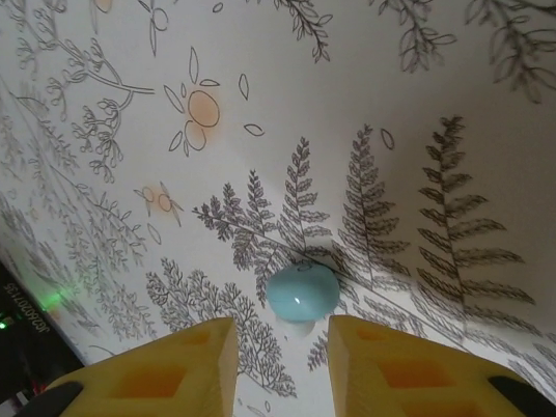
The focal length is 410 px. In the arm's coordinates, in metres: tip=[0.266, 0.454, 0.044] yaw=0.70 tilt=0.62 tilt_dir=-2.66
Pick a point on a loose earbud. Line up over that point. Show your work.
Loose earbud: pixel (302, 292)
Where the gripper would land: (318, 298)
Gap right in the image ≈ -0.004 m
Gap up in the image ≈ 0.001 m
Image right, in the arm's axes = (cos(yaw), sin(yaw)) = (cos(0.70), sin(0.70)) = (0.765, 0.644)
Image up, in the arm's axes = (-sin(yaw), cos(yaw)) = (-0.644, 0.765)
Move = gap right × image right + gap up × image up = -0.004 × (0.765, 0.644) + 0.001 × (-0.644, 0.765) = (-0.004, -0.002) m
New position = tip + move = (0.266, 0.454) + (-0.004, -0.002) = (0.262, 0.452) m
Length of the move = √((-0.004)² + (-0.002)²) = 0.004 m
Lined up before moving (within 0.02 m)? 0.004 < 0.02, so yes
